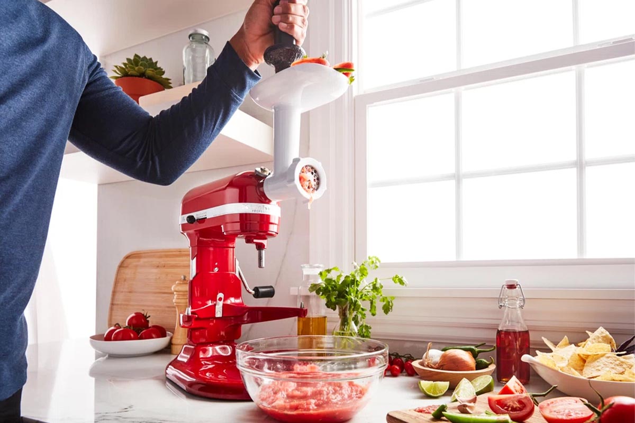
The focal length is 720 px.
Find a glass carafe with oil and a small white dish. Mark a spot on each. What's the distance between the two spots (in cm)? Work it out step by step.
Glass carafe with oil: at (311, 303), depth: about 136.3 cm
Small white dish: at (129, 346), depth: about 151.4 cm
Difference across the image: about 39.7 cm
Depth difference = 151.4 - 136.3 = 15.1 cm
Straight-line distance = sqrt(difference across the image^2 + depth difference^2) = sqrt(39.7^2 + 15.1^2) = 42.5 cm
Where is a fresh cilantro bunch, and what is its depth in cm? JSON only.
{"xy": [355, 295], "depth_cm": 134.2}
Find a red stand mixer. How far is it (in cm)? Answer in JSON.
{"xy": [250, 224], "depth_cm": 125.1}
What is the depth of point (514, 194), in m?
1.47
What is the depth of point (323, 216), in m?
1.55
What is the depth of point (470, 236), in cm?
150.2
